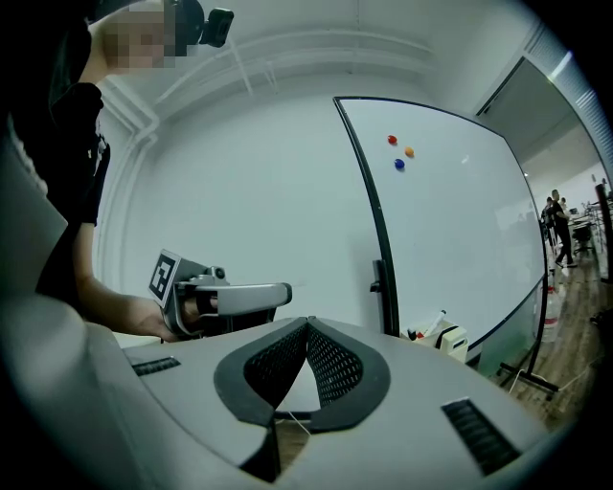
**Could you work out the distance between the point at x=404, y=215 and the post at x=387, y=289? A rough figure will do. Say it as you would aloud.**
seventeen centimetres

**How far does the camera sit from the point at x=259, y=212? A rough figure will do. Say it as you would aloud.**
ninety-five centimetres

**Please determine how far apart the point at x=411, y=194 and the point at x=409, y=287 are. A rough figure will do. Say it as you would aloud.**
twenty-two centimetres

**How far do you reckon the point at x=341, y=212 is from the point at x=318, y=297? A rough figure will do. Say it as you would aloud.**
fifty-four centimetres

